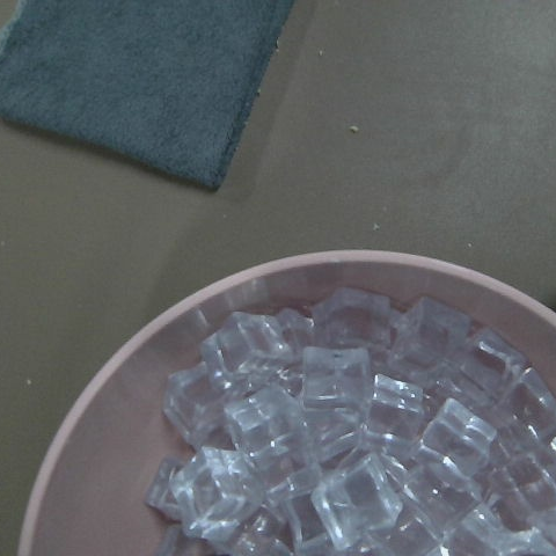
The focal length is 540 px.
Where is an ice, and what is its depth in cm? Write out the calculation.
Pixel: (355, 500)
Edges: (322, 519), (388, 486)
Span in pixels = sqrt((388 - 322)^2 + (519 - 486)^2) = 74 px
Actual span ≈ 2.7 cm
Depth = focal length * actual span / span in pixels = 540 * 2.7 / 74 = 19.7 cm
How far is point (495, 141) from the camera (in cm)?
26.3
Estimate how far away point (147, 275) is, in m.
0.260
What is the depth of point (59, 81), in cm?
25.5
